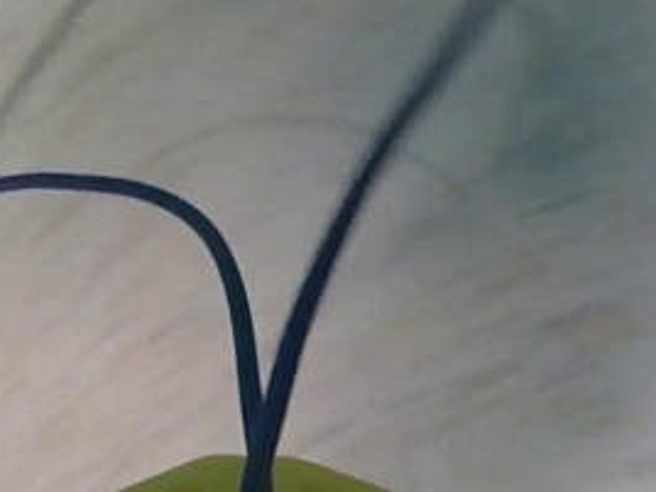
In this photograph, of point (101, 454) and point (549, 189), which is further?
point (101, 454)

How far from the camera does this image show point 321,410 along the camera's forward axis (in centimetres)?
13.7

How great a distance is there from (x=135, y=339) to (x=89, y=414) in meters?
0.015

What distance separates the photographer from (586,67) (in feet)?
0.389

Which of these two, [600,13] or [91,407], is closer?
[600,13]

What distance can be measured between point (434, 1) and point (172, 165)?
0.044m

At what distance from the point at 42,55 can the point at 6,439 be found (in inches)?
2.45

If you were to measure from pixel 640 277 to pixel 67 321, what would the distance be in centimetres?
8.2

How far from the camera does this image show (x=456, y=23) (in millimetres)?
122

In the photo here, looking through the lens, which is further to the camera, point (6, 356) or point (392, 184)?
point (6, 356)

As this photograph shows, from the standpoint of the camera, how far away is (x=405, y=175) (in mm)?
127

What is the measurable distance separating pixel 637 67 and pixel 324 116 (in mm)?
40

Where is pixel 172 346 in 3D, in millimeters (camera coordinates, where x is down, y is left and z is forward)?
(15, 23, 142)

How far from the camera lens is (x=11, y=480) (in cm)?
15.5

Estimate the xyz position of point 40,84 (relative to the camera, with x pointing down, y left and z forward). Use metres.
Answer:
(-0.024, 0.043, 0.140)

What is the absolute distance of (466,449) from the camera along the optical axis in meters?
0.133

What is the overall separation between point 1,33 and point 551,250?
0.086 metres

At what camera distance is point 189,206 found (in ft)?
0.449

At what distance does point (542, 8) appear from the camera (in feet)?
0.389

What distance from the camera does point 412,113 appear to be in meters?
0.126

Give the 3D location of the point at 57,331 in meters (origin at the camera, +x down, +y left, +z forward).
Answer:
(0.013, 0.042, 0.147)
